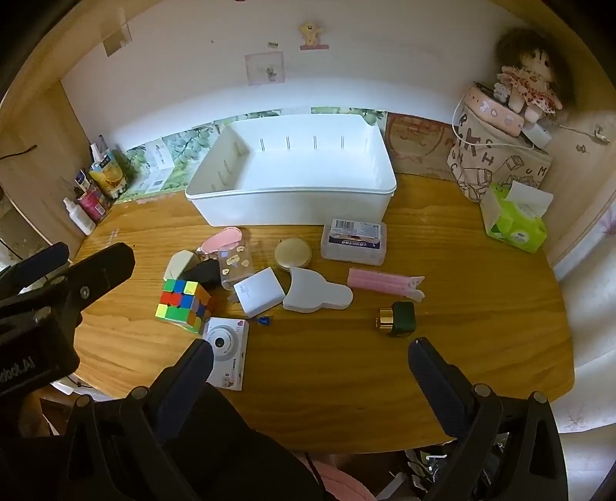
How far away from the viewer does the spot at pixel (x=259, y=241) sit?
=> Around 36.6 centimetres.
Find the depth of the spot at pixel (x=501, y=242).
=> Around 34.3 centimetres.
Guess how far the spot at pixel (x=109, y=245) is from the lens.
=> Around 39.9 centimetres.
Is the spot at pixel (x=226, y=187) further back in the scene than the spot at pixel (x=398, y=395)?
=> Yes.
Find the distance between the spot at pixel (x=372, y=406) and the camera.
=> Around 24.1 centimetres.
Give me the range from the camera to the spot at pixel (x=318, y=460).
=> Around 21.2 centimetres.
How far apart, point to point, are the spot at pixel (x=398, y=395) and the spot at pixel (x=259, y=241)?
=> Around 29.7 centimetres.
